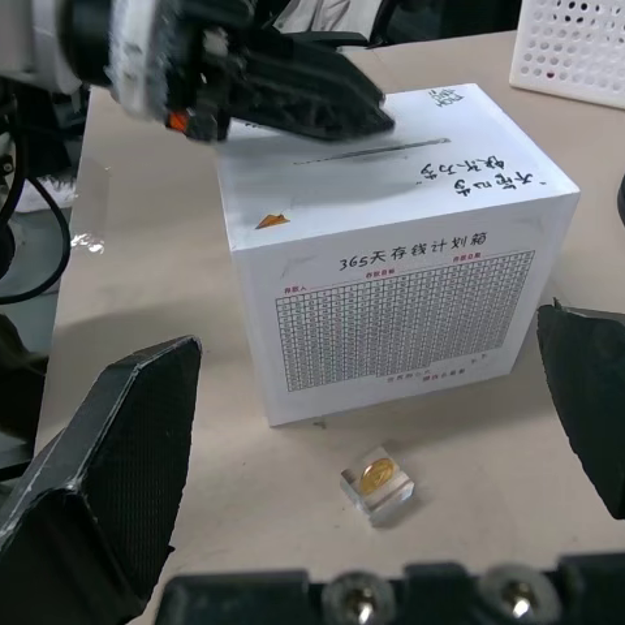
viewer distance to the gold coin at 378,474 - 277mm
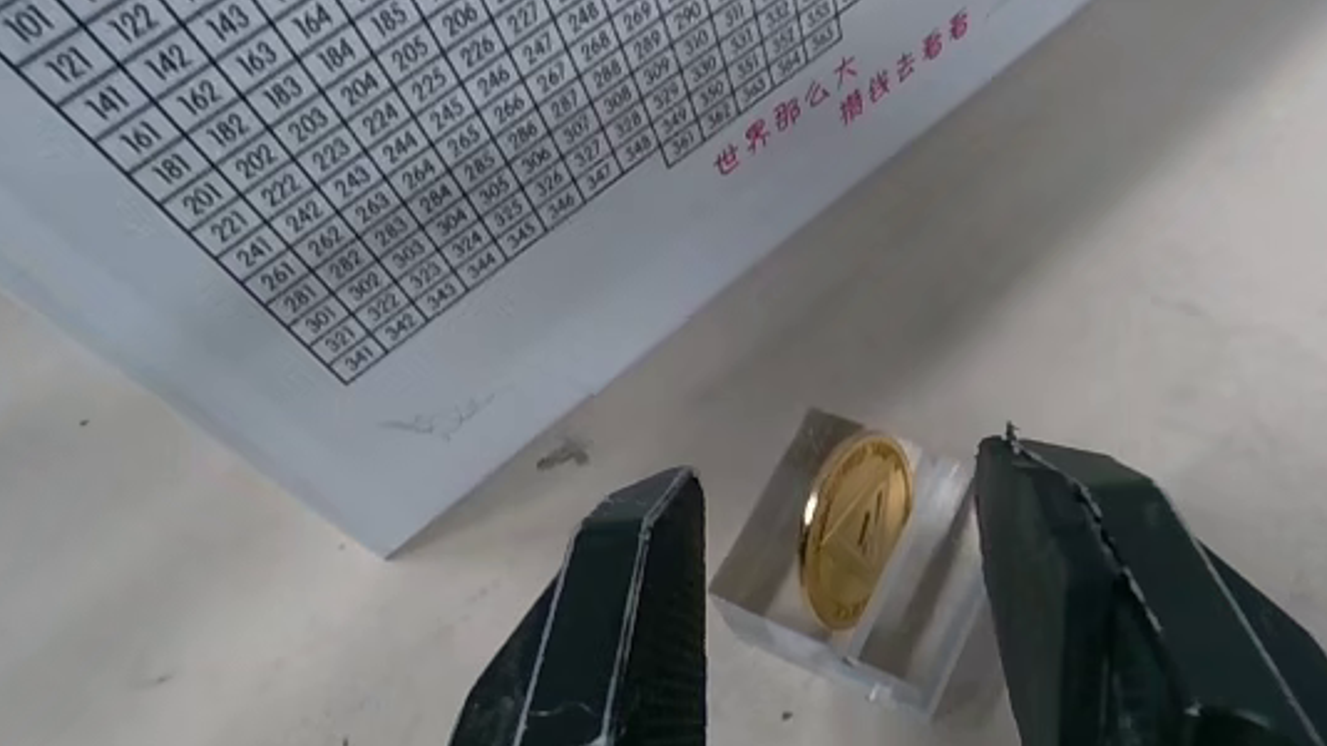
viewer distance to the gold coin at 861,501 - 112mm
